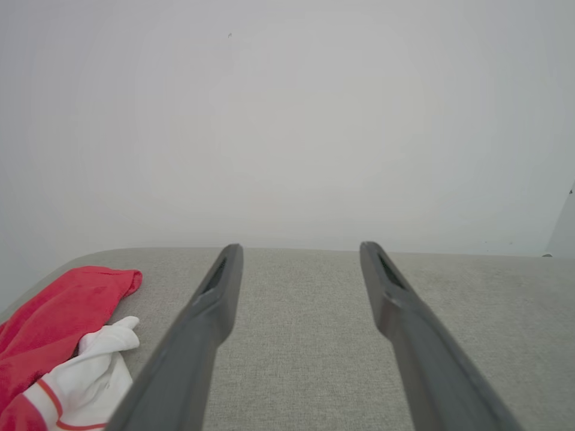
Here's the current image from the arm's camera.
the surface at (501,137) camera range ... 23.1in
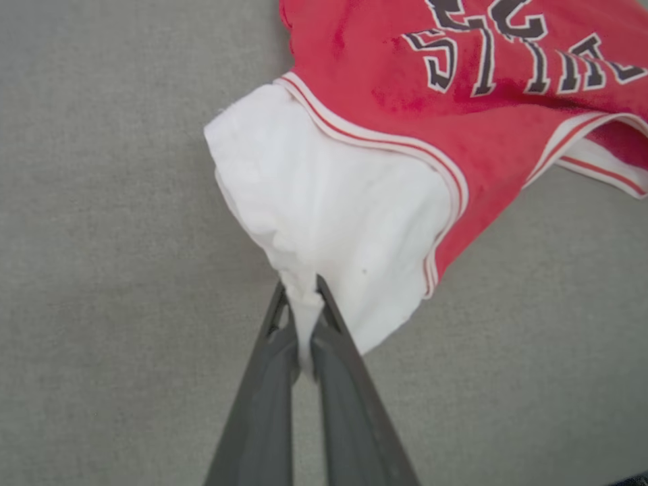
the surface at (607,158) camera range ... 9.1in
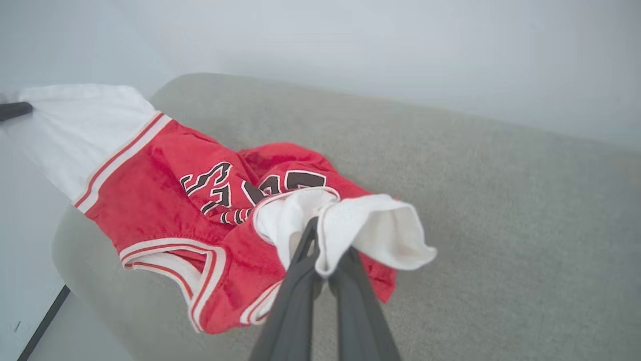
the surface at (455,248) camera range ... 10.5in
